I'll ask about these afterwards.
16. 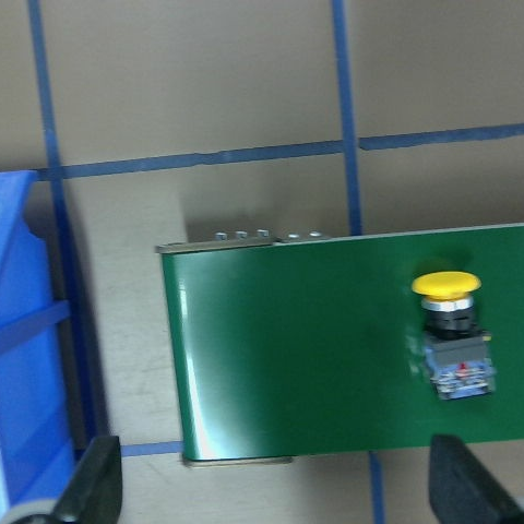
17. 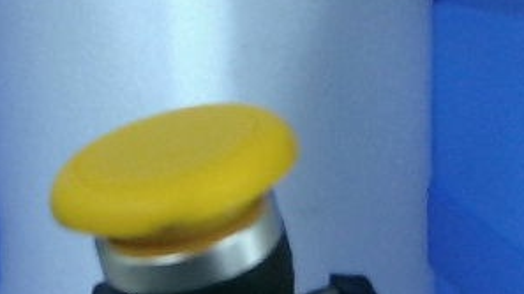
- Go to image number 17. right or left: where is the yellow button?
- Left
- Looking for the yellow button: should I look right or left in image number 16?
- Right
